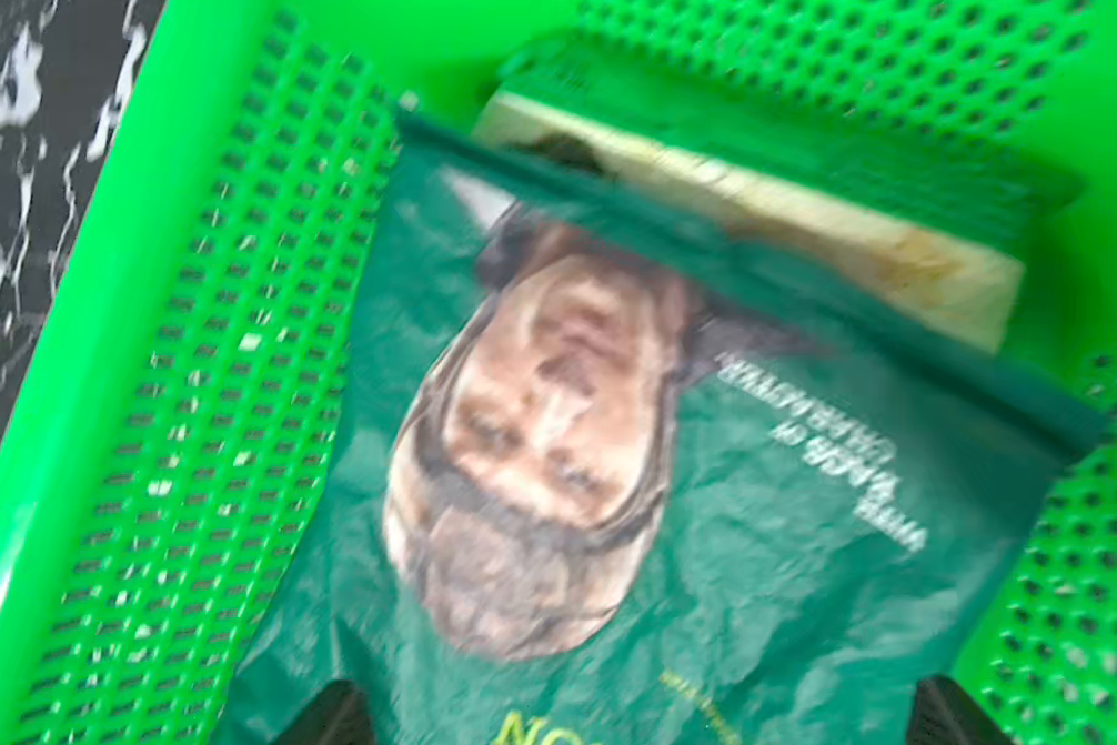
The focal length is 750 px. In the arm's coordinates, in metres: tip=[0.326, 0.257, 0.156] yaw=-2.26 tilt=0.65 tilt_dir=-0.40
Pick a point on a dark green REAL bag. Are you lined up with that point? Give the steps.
Dark green REAL bag: pixel (684, 494)
Going straight down, the gripper lands at: (728, 565)
Error right in the image ≈ -0.011 m
Error up in the image ≈ 0.016 m
Image right, in the arm's axes = (cos(yaw), sin(yaw)) = (cos(-2.26), sin(-2.26)) = (-0.636, -0.772)
Image up, in the arm's axes = (-sin(yaw), cos(yaw)) = (0.772, -0.636)
Move = error right × image right + error up × image up = -0.011 × (-0.636, -0.772) + 0.016 × (0.772, -0.636) = (0.019, -0.002) m
New position = tip + move = (0.326, 0.257) + (0.019, -0.002) = (0.345, 0.255) m
Length of the move = √(0.019² + (-0.002)²) = 0.019 m
Lined up (within 0.02 m)? 0.019 < 0.02, so yes
